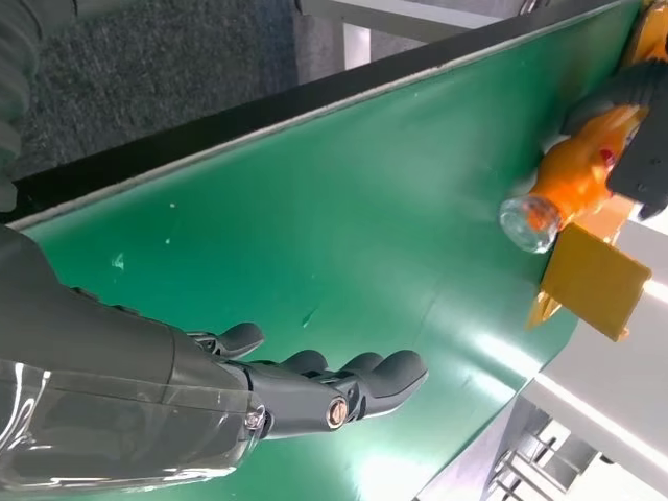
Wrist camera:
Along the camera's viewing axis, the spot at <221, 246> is 25.6 centimetres out.
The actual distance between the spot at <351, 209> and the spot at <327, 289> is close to 6.4 centimetres.
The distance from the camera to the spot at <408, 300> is 41.9 centimetres.
